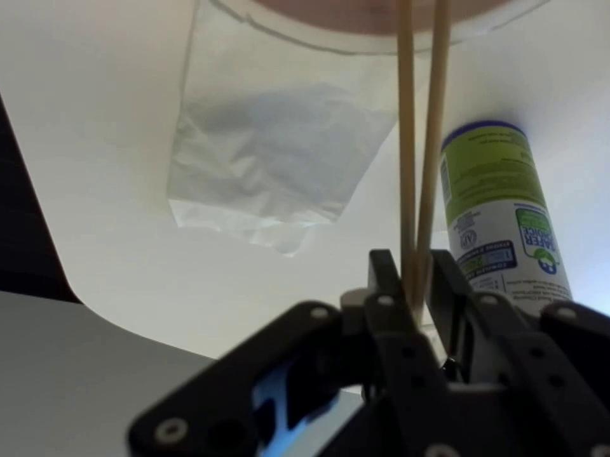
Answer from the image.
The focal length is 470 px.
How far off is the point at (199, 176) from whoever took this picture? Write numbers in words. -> twenty-eight centimetres
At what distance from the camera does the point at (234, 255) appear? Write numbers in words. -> thirty-nine centimetres
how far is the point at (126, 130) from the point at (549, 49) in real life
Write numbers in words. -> twenty-three centimetres
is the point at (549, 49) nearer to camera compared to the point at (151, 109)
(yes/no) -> yes
